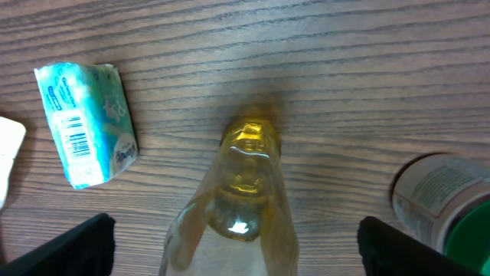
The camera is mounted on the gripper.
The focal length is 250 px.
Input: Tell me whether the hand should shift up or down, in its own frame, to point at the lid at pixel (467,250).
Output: down
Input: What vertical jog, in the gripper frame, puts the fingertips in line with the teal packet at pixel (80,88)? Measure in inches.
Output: 1.5 in up
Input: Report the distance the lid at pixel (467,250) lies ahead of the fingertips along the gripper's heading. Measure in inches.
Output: 0.7 in
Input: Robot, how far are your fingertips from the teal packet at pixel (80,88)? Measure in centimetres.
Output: 12.4 cm
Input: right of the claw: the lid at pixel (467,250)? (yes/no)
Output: yes
